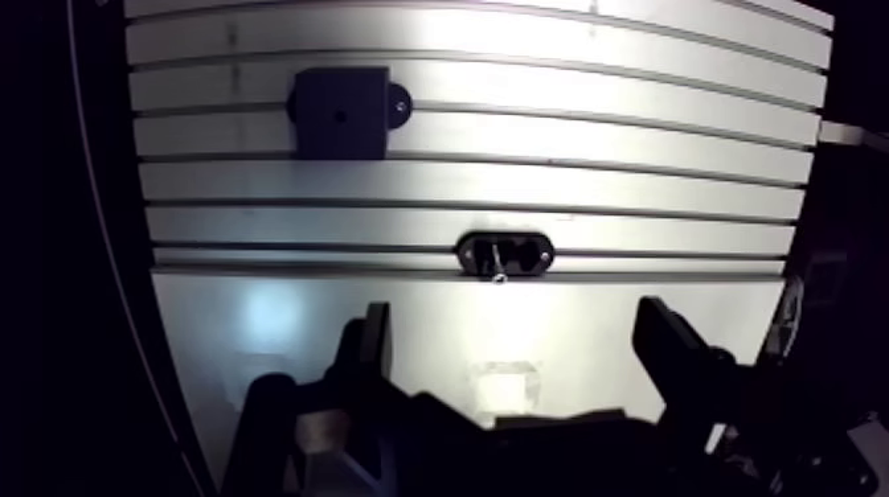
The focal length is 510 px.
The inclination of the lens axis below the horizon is 66 degrees.
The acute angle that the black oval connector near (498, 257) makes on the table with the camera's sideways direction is 1 degree.
